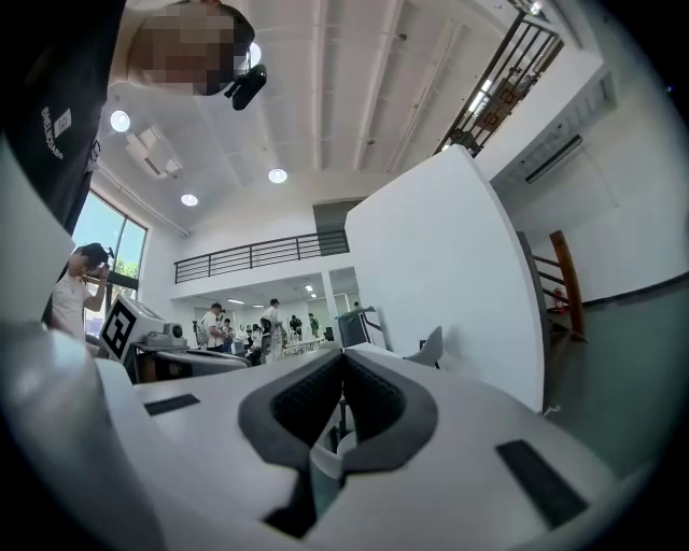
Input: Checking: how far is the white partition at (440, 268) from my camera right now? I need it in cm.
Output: The white partition at (440, 268) sits about 133.7 cm away.
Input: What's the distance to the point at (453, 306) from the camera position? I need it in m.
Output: It's roughly 1.236 m from the lens.
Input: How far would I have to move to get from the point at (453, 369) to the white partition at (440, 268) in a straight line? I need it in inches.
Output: I'd say 39.3 in.
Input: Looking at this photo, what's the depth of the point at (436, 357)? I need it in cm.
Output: Roughly 114.6 cm.
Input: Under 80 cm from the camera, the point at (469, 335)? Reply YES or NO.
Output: NO
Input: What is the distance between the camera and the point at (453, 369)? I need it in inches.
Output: About 49.4 in from the camera.
